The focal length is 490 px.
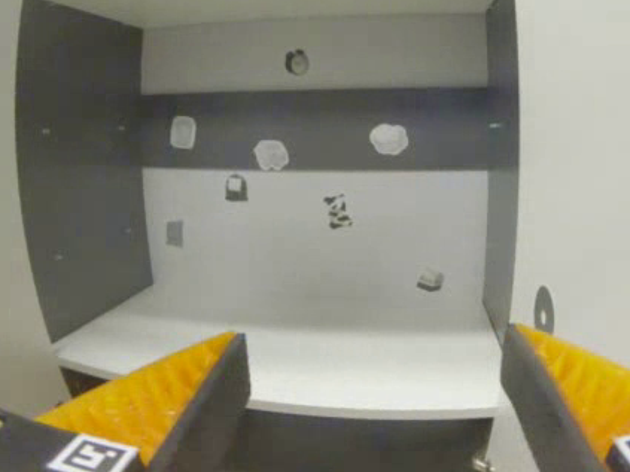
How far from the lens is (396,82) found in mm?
585

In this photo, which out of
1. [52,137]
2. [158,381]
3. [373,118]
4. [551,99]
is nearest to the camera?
[158,381]

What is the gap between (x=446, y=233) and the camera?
64.7cm

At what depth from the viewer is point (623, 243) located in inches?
6.76

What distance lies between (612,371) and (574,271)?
144mm

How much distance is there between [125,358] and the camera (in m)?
0.53

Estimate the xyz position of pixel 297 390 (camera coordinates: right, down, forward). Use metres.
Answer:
(-0.023, 0.196, 0.505)

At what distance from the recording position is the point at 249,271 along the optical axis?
2.342 ft

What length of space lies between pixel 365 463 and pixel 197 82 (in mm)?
658

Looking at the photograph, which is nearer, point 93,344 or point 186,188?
point 93,344

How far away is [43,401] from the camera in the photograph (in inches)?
19.57

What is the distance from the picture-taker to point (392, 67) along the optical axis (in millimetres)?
579

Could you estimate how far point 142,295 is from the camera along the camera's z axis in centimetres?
71.5

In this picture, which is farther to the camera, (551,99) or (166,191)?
(166,191)

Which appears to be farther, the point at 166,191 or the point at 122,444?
the point at 166,191

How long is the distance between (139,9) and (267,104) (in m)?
0.23

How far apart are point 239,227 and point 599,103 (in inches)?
22.28

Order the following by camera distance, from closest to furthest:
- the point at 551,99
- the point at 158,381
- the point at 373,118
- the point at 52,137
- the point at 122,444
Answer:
the point at 122,444 < the point at 158,381 < the point at 551,99 < the point at 52,137 < the point at 373,118

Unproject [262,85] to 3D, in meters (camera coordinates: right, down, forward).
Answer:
(-0.075, -0.229, 0.617)

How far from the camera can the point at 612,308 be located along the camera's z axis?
184 millimetres

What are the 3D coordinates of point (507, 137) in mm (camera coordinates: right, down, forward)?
(195, -109, 447)

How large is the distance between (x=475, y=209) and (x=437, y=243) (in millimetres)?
77

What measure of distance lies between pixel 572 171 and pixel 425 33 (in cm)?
41.2
